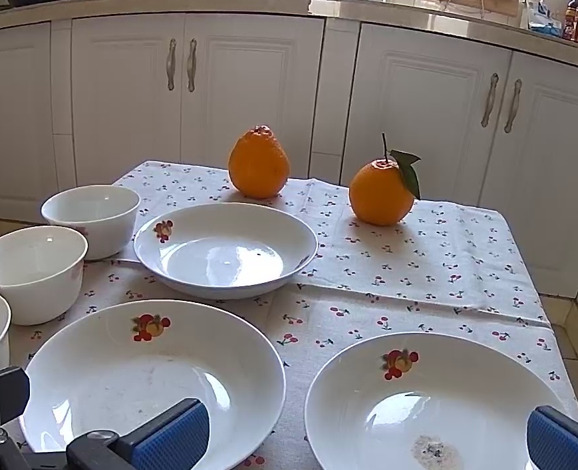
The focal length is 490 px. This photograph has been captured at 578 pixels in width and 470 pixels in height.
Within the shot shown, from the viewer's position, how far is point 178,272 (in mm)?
476

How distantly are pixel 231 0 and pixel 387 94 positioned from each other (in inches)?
18.22

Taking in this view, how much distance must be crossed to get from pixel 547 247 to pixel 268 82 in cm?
89.2

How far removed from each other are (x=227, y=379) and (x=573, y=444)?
0.927 feet

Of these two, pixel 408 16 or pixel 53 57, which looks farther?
pixel 53 57

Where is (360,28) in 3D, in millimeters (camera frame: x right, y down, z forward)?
(160, -513, 1143)

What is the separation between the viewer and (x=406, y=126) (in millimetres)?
1224

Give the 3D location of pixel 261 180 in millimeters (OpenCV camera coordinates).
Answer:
(-37, -71, 640)

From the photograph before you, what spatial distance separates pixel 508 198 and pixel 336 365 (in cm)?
107.9

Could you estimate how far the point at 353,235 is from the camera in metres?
0.584

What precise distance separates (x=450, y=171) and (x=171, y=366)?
106.1cm

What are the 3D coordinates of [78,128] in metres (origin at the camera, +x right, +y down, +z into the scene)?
(-0.651, -0.336, 1.407)

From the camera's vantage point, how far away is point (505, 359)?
1.104 ft

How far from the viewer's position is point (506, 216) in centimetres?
125.8

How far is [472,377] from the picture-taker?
0.341 metres

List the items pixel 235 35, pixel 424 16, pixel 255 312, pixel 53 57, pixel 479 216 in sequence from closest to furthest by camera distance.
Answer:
pixel 255 312 < pixel 479 216 < pixel 424 16 < pixel 235 35 < pixel 53 57

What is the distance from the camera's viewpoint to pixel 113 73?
4.306 feet

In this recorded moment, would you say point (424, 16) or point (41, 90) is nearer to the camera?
point (424, 16)

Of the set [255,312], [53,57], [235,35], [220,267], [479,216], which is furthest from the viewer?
[53,57]

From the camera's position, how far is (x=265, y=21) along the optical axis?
118.2 cm

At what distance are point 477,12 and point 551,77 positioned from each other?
451 millimetres

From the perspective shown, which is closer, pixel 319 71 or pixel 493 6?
pixel 319 71

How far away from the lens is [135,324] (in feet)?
1.218
